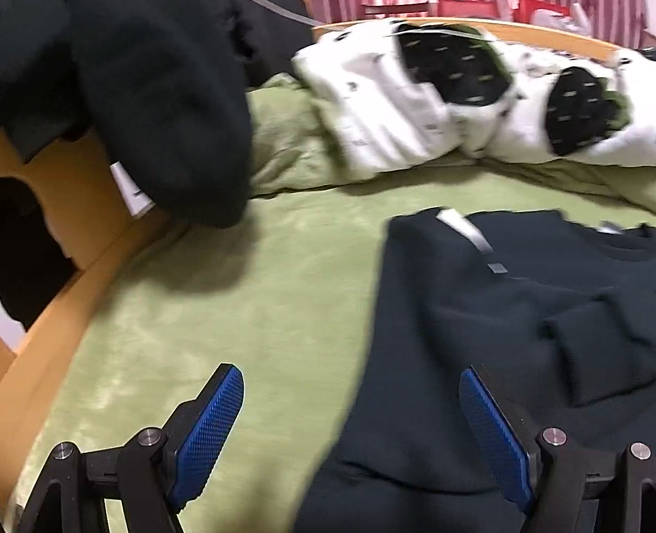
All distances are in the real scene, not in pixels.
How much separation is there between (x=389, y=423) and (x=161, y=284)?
0.303 m

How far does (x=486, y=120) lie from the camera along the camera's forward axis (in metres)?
0.372

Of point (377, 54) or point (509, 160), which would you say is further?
point (509, 160)

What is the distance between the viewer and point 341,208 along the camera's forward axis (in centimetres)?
43.7

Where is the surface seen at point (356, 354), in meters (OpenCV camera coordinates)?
(0.022, 0.069, 0.256)

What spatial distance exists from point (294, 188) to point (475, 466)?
0.434m

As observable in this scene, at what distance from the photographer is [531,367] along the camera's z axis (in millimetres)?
200

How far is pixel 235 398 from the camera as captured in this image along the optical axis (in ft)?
0.352

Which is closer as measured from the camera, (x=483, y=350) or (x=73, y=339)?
(x=483, y=350)

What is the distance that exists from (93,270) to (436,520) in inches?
16.78

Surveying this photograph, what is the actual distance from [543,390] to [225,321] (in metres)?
0.277

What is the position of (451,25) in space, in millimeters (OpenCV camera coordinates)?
(176, -366, 378)

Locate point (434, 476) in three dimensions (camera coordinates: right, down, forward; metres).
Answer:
(0.062, 0.125, 0.162)

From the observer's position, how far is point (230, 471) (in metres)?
0.192

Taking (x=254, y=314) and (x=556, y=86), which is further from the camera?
(x=556, y=86)

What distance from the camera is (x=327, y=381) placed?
0.240 meters

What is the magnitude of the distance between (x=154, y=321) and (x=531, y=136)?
1.742 ft

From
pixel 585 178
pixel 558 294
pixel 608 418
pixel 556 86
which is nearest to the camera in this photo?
pixel 608 418

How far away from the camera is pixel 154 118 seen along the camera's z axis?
228 millimetres

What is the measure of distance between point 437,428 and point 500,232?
23.0cm

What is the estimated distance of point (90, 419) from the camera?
22.7 cm

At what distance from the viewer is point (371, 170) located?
43.2 cm

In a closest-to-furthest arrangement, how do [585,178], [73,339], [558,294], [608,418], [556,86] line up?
[608,418], [558,294], [73,339], [556,86], [585,178]
